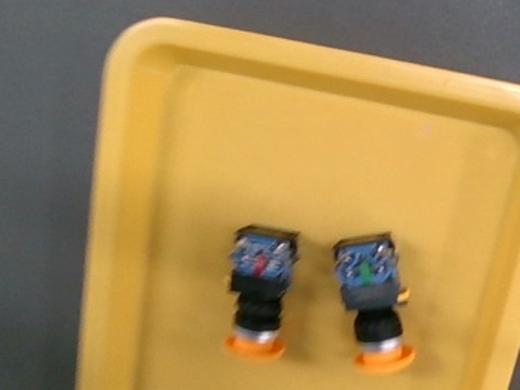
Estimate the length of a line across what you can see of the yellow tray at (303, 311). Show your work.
Actual span ≈ 26.6 cm
Edge pixels: (87, 268), (516, 355)
Apparent span = sqrt((516 - 87)^2 + (355 - 268)^2) = 438 px
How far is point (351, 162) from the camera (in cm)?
35.1
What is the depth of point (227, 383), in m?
0.397
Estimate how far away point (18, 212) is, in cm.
39.7
